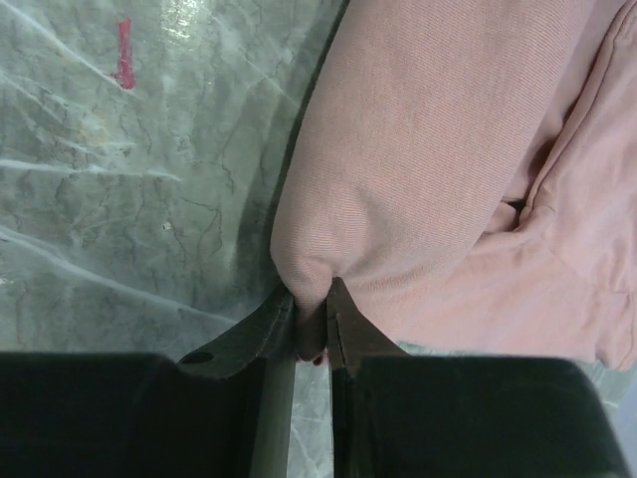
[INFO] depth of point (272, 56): 12 cm.
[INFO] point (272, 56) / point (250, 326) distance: 8 cm.
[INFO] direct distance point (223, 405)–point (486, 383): 3 cm.
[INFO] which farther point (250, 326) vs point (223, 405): Point (250, 326).
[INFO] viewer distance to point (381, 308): 15 cm.
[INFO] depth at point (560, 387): 3 cm.
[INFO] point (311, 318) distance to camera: 12 cm.
